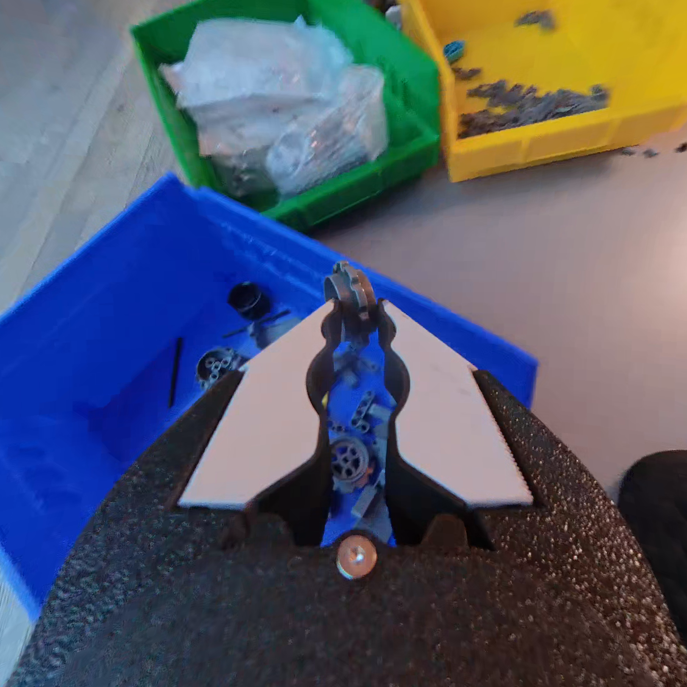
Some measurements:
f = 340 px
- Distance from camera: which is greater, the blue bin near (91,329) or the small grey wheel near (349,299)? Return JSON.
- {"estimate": "blue bin"}
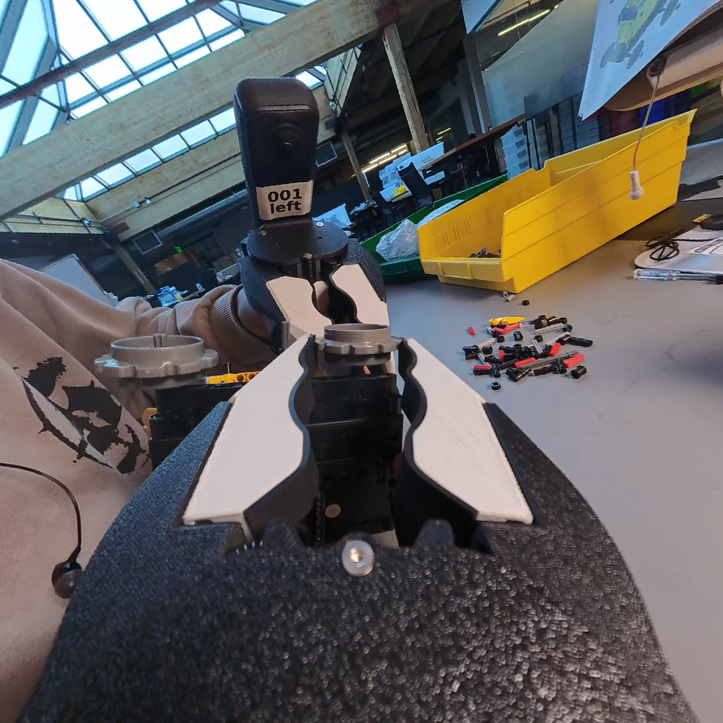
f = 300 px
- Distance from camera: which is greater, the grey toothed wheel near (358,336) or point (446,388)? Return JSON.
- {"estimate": "grey toothed wheel near (358,336)"}
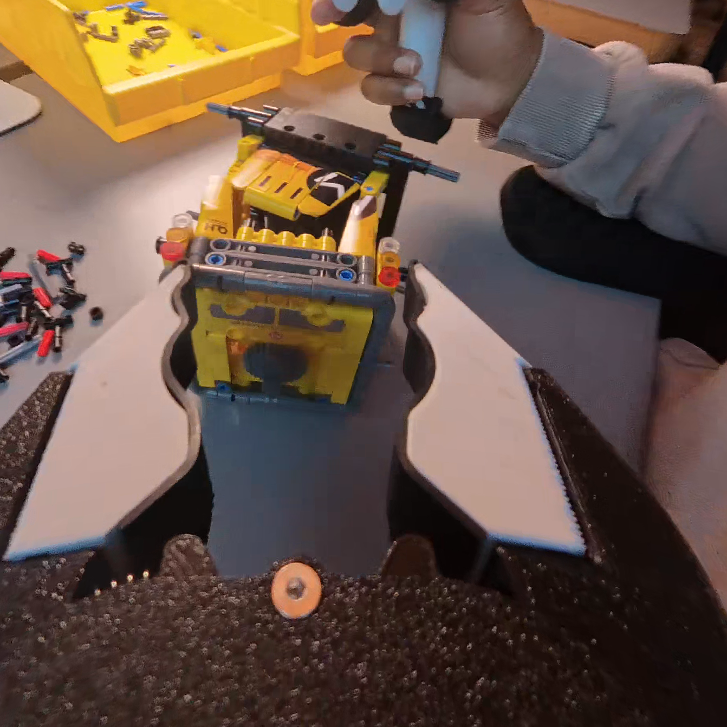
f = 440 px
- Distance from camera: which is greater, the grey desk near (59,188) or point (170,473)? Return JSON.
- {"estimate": "grey desk near (59,188)"}
